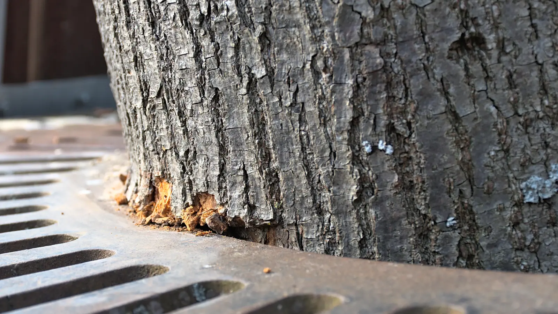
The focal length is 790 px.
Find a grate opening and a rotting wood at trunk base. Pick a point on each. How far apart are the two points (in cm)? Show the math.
Grate opening: at (430, 310), depth ≈ 39.7 cm
Rotting wood at trunk base: at (187, 217), depth ≈ 54.2 cm
Difference in the image plane ≈ 14.3 cm
Depth difference = 54.2 - 39.7 = 14.5 cm
Distance = √(difference in the image plane² + depth difference²) = √(14.3² + 14.5²) = 20.4 cm
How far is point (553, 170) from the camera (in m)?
0.47
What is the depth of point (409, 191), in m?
0.48
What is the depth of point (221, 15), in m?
0.49
